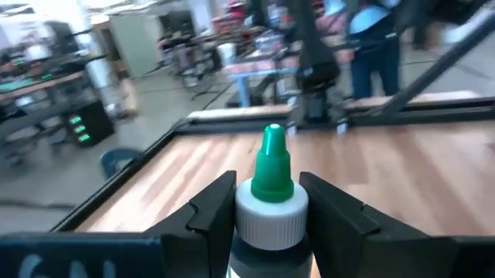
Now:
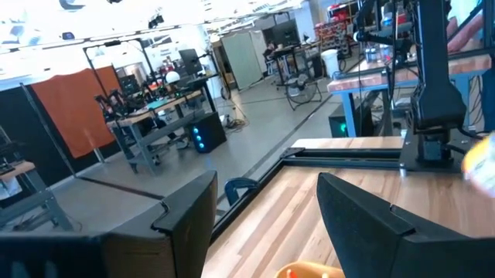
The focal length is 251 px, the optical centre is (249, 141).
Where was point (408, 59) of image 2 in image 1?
[295, 49]
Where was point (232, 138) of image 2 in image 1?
[123, 129]
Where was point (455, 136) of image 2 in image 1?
[332, 98]
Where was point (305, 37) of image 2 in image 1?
[203, 29]
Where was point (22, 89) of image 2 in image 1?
out of view
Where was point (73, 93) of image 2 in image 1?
out of view
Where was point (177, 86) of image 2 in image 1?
[46, 68]
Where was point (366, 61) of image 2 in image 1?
[259, 50]
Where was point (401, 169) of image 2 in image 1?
[292, 127]
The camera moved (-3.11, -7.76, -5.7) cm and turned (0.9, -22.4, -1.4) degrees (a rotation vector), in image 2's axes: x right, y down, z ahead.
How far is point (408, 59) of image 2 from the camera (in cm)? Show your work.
Same point in image 1: (295, 49)
Lens distortion: small
With the camera's turn undone = (295, 49) rotated by (-0.9, 22.4, 1.4) degrees = (413, 41)
Shift in y = 41 - 59 = -18 px
Pixels from centre = 41 - 141 = -100 px
Depth = (focal length · move down - pixels from centre · move ahead) / shift = (251 · (-7.76) - (-100) · (-5.7)) / (-18) = (-1947.76 - 570) / (-18) = -2517.76 / (-18) = 139.9 cm
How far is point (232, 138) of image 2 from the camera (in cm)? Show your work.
Same point in image 1: (123, 129)
Lens distortion: small
With the camera's turn undone = (123, 129) rotated by (-0.9, 22.4, 1.4) degrees = (231, 132)
Shift in y = 132 - 138 = -6 px, too small to triangulate
Depth ≈ 395.0 cm
